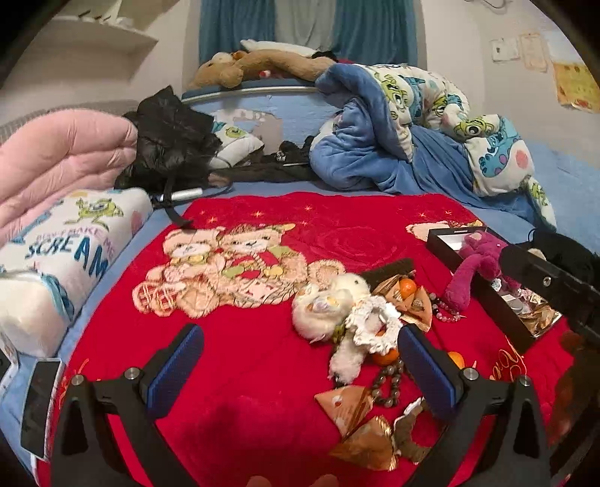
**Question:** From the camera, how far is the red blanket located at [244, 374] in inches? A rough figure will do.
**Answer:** Looks like 8 inches.

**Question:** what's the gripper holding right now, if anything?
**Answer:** nothing, it's empty

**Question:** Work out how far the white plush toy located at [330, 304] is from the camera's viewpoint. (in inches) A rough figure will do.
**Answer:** Its depth is about 8 inches.

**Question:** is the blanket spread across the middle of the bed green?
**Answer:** no, it's red.

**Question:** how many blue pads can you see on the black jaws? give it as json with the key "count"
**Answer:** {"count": 2}

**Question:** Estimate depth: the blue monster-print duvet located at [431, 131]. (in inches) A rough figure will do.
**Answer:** Depth: 31 inches.

